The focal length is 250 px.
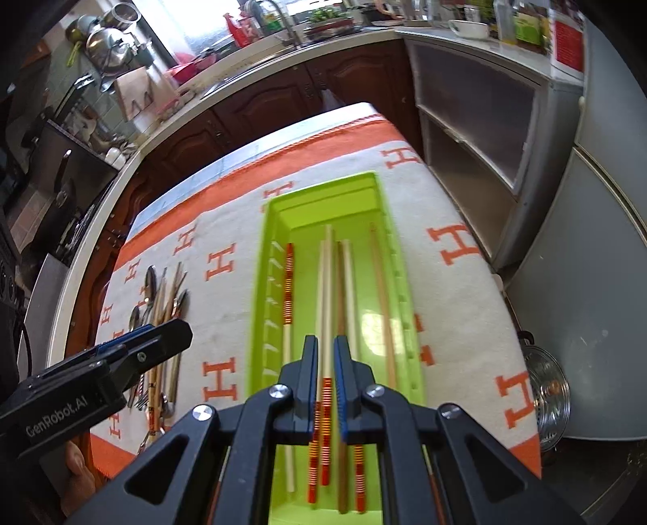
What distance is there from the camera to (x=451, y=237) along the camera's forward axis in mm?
209

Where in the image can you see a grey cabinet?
(606,283)

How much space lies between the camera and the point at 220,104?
662 mm

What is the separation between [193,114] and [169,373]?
867mm

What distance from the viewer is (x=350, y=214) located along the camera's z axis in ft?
0.845

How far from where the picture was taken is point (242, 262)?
283 mm

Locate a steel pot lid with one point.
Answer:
[548, 387]

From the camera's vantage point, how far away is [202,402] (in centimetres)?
21.1

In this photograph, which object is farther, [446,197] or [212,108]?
[212,108]

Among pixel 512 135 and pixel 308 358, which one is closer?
pixel 308 358

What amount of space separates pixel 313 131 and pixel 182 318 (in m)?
0.380

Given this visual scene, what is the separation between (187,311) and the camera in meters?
0.278

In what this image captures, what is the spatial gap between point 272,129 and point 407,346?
3.035 ft

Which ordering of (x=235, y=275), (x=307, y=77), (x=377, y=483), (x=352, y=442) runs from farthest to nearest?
(x=307, y=77) → (x=235, y=275) → (x=377, y=483) → (x=352, y=442)

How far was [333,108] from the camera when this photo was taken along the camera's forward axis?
745mm

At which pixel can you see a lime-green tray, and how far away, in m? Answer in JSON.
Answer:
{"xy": [259, 283], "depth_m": 0.199}

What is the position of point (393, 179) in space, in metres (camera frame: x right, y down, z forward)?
(0.081, -0.117, 0.269)

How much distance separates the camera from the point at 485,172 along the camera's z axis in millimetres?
566

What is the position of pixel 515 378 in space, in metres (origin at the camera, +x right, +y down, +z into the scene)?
(0.145, 0.076, 0.134)

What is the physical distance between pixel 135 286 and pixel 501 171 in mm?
854
